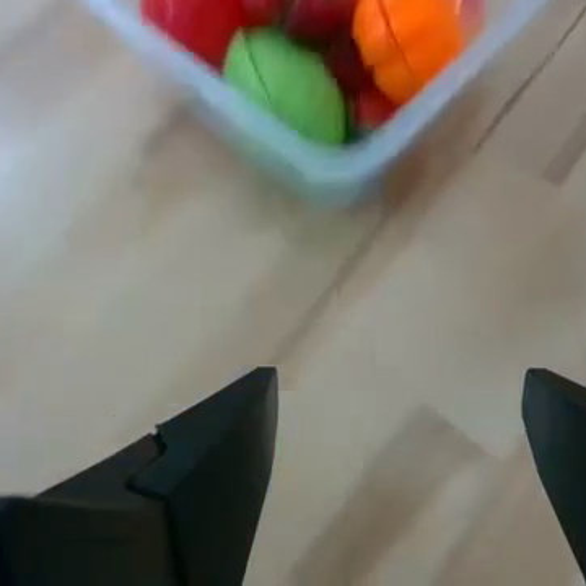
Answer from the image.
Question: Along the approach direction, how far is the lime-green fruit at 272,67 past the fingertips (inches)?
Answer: About 5.2in.

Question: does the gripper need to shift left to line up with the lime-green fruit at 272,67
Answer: yes

